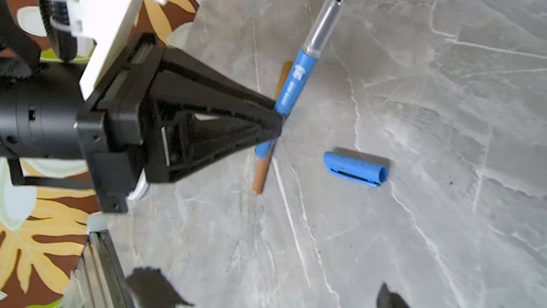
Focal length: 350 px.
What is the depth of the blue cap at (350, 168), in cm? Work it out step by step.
True size ≈ 5.4 cm
Edge pixels: (324, 162), (387, 178)
Size in the image = √((387 - 324)² + (178 - 162)²) = 65 px
Depth = focal length · true size / size in the image = 350 · 5.4 / 65 = 29.1 cm
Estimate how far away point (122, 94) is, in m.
0.179
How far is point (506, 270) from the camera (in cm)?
19.1
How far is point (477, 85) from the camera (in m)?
0.234
